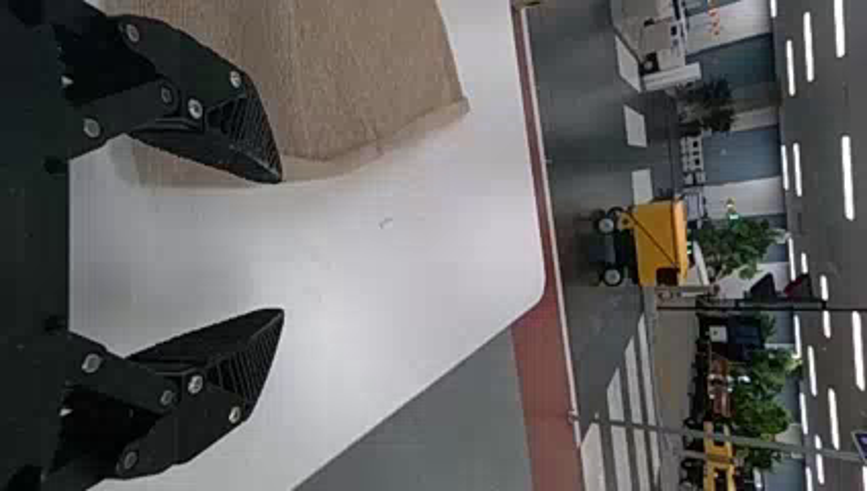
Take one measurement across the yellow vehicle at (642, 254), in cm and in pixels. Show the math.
Real size ≈ 72.9 cm
Opposite edges: (640, 205), (644, 284)
Apparent size = √((644 - 640)² + (284 - 205)²) = 79 px
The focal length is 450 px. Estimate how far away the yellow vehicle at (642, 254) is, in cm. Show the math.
Distance = focal length · real size / apparent size = 450 · 72.9 / 79 = 415.3 cm
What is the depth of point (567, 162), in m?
3.755
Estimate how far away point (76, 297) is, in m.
0.177
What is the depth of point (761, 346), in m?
11.139
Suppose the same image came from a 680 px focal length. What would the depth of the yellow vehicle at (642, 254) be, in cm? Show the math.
Distance = focal length · real size / apparent size = 680 · 72.9 / 79 = 627.5 cm
